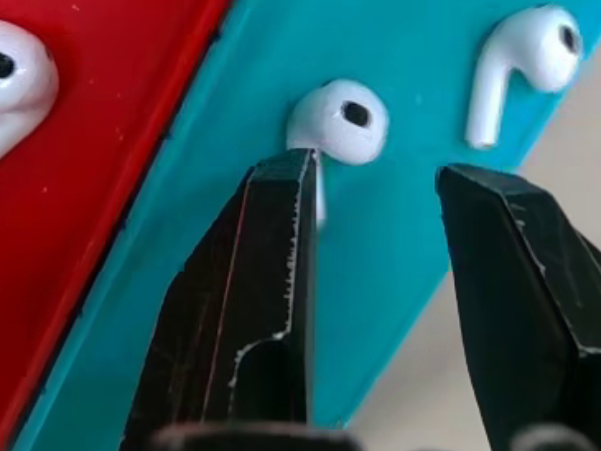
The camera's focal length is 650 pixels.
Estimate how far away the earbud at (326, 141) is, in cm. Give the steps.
Real size ≈ 1.4 cm
Edge pixels: (292, 112), (353, 163)
Size in pixels = √((353 − 292)² + (163 − 112)²) = 80 px
Distance from the camera = focal length × real size ÷ size in pixels = 650 × 1.4 ÷ 80 = 11.4 cm
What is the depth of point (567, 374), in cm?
6.2
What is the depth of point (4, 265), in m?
0.115
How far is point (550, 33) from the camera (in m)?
0.120
